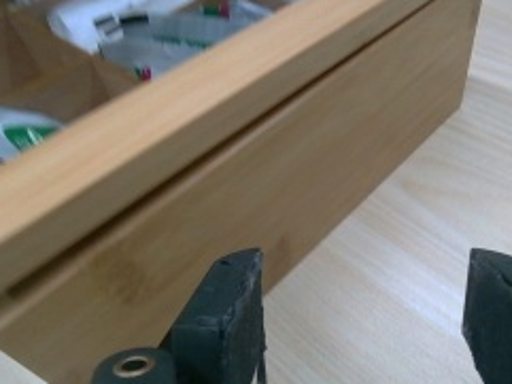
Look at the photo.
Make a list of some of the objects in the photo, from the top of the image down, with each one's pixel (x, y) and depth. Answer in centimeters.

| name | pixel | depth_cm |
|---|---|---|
| clear plastic packet | [190, 30] | 16.8 |
| clear plastic packet | [147, 58] | 16.9 |

